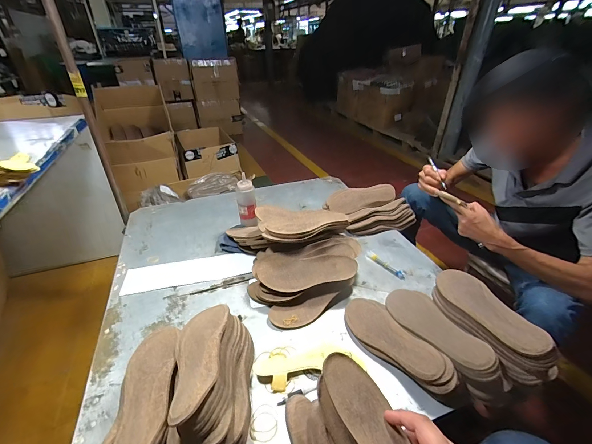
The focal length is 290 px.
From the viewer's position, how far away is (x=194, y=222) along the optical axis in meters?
1.07

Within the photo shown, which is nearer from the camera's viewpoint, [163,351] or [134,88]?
[163,351]

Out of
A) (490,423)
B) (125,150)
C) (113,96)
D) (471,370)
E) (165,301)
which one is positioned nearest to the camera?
(471,370)

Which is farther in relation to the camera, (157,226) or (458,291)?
(157,226)

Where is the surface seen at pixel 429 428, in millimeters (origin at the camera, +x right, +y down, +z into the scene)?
(150, 232, 321)

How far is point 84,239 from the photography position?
4.781 ft

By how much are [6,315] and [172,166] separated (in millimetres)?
1039

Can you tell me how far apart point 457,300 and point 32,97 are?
1.86 m

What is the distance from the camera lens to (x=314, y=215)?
828 millimetres

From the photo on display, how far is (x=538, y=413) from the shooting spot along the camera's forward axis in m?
1.03

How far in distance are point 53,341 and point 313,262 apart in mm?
1178

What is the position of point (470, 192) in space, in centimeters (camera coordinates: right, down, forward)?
(153.8, -25.7, 252.7)

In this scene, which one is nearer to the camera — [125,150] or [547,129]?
[547,129]

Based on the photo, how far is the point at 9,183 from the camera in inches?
25.62

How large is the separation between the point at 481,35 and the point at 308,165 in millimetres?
1535

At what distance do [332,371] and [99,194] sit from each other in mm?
1523

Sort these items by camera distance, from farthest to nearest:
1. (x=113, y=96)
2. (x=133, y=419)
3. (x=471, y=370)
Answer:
1. (x=113, y=96)
2. (x=471, y=370)
3. (x=133, y=419)

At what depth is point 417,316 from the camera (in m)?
0.60

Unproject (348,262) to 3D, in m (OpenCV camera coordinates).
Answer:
(0.133, 0.103, 0.729)

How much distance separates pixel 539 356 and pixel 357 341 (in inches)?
12.24

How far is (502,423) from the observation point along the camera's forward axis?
33.85 inches

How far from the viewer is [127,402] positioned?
1.522 ft

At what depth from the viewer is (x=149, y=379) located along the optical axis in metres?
0.49
